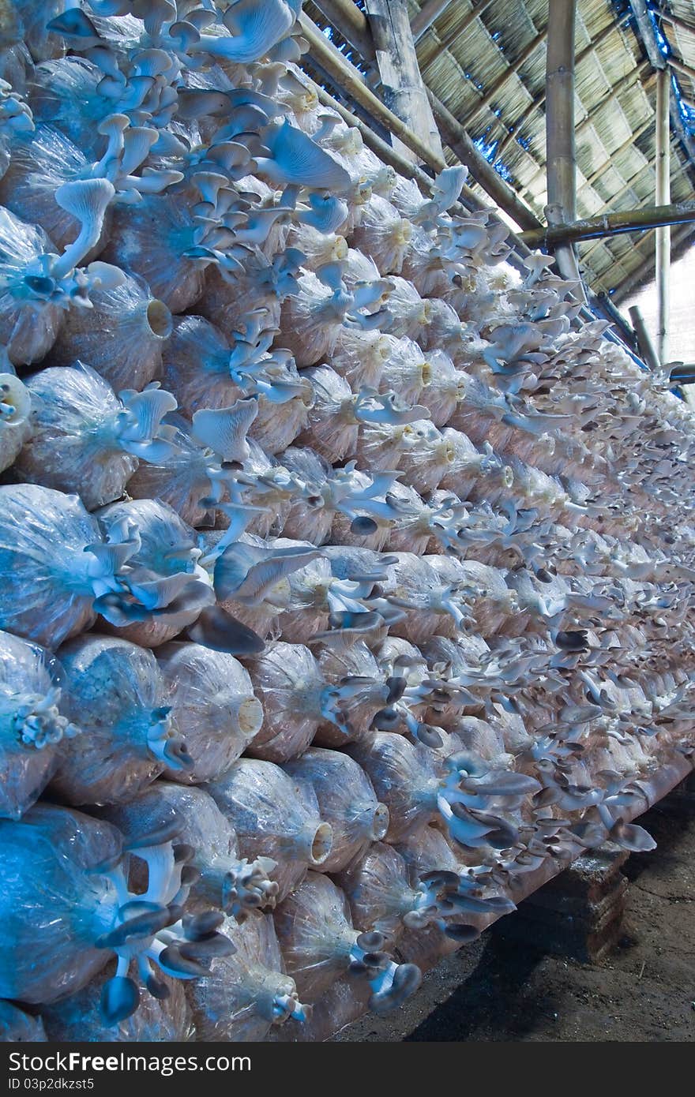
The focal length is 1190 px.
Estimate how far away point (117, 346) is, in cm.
196.3
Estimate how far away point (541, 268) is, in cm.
328.5
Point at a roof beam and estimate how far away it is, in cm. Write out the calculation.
Location: (405, 132)
Opposite edges: (300, 21), (539, 222)
Size in pixels = sqrt((539 - 300)^2 + (222 - 21)^2) = 312 px
Real size: about 92.0 cm
Depth = focal length * real size / size in pixels = 1190 * 92.0 / 312 = 350.9 cm
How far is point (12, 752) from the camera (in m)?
1.654
